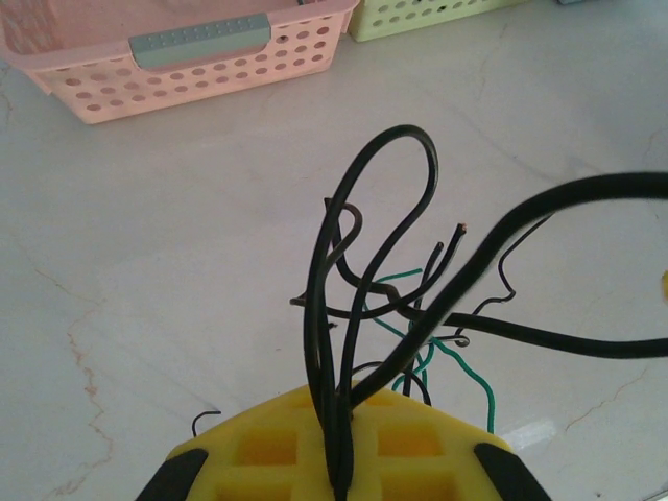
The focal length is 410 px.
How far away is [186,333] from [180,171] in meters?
0.116

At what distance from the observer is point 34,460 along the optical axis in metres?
0.248

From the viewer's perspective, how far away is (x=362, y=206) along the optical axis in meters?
0.312

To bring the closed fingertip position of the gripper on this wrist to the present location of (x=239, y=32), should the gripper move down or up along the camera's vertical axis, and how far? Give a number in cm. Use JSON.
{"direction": "up", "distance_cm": 16.0}

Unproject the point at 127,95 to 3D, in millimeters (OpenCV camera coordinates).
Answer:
(-138, -103, 271)

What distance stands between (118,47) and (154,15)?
0.393ft

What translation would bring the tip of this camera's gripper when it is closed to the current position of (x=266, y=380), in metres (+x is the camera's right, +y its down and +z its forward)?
(-0.047, 0.053, 0.184)

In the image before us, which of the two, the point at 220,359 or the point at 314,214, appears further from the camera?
the point at 314,214

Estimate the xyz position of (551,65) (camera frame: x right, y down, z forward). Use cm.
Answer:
(19.5, -16.6, 36.6)

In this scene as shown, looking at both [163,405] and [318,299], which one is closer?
[318,299]

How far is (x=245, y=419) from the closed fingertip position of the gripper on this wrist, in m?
0.027

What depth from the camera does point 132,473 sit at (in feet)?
0.834

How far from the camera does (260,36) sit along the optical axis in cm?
24.3

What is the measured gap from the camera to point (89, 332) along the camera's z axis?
267 millimetres

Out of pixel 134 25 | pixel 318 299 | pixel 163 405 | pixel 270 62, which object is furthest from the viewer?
pixel 134 25

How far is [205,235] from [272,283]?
0.059 meters

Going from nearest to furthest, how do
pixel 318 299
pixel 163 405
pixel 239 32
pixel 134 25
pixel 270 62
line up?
pixel 318 299
pixel 239 32
pixel 163 405
pixel 270 62
pixel 134 25

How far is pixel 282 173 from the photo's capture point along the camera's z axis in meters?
0.309

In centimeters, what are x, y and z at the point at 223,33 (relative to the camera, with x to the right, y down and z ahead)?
(-6.3, -12.4, 23.3)

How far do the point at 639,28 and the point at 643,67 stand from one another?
4.2 centimetres

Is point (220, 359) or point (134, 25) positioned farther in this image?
point (134, 25)

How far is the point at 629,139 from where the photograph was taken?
1.185 ft

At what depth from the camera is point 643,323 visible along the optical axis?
0.326 meters

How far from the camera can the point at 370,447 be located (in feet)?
0.213

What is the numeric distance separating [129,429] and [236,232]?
0.145m

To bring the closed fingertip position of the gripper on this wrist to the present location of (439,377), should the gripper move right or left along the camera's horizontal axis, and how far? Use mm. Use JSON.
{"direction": "right", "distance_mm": 74}

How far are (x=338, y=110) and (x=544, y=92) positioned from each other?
0.186m
